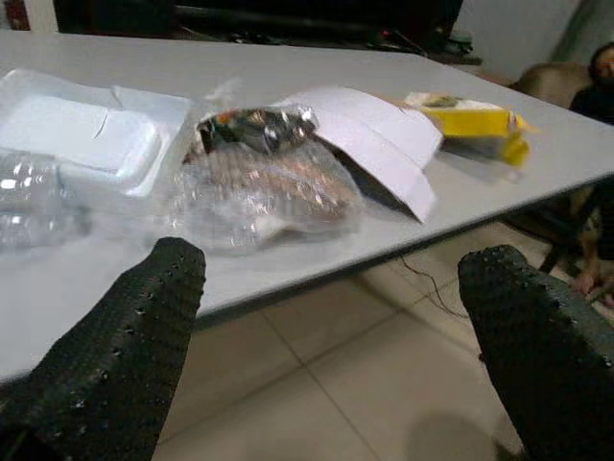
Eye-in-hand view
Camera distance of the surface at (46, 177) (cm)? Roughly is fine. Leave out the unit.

24

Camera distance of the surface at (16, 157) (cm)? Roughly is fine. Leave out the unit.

24

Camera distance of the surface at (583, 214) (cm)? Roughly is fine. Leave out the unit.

81

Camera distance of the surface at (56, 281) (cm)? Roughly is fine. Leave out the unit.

22

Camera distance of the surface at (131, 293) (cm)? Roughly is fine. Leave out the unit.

7

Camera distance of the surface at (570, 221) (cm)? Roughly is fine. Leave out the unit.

84

